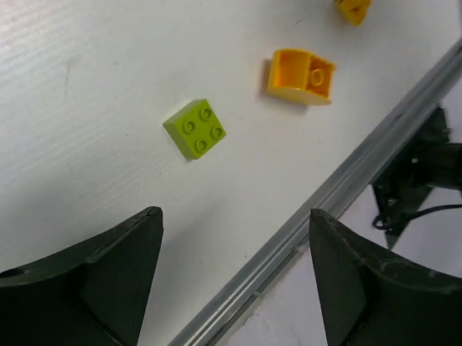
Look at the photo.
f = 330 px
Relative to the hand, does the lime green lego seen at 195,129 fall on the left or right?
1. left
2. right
1.
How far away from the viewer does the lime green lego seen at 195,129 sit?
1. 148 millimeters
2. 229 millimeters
2.
